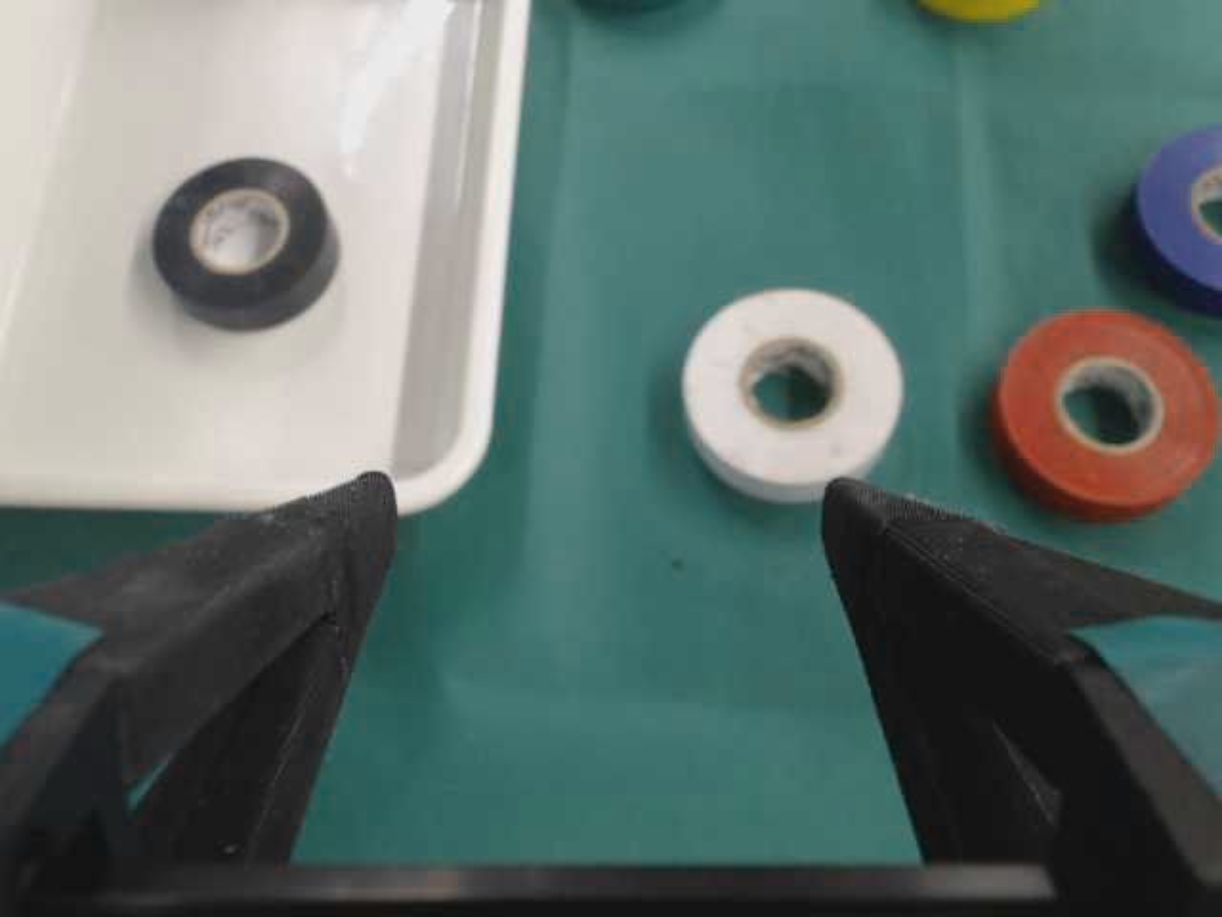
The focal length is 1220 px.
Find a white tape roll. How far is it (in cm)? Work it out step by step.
Location: (778, 459)
Edges: (684, 396), (902, 396)
Size in the image = 902 - 684 = 218 px
Physical size: about 7.6 cm
Distance from the camera = focal length * physical size / size in the image = 1220 * 7.6 / 218 = 42.5 cm
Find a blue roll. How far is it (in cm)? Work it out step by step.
Location: (1180, 182)
Edges: (1179, 140), (1179, 302)
Size in the image = 302 - 140 = 162 px
Physical size: about 6.4 cm
Distance from the camera = focal length * physical size / size in the image = 1220 * 6.4 / 162 = 48.2 cm
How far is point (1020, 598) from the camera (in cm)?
11.1
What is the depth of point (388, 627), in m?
0.423
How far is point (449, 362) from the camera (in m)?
0.457
